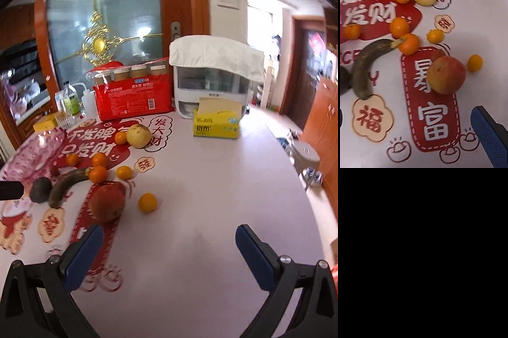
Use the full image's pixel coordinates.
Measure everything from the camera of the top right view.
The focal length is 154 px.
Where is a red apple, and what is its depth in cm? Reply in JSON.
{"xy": [446, 74], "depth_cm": 24.3}
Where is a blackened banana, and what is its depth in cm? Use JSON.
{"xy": [367, 67], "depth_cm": 29.6}
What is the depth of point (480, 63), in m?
0.280
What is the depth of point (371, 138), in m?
0.254
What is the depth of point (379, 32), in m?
0.350
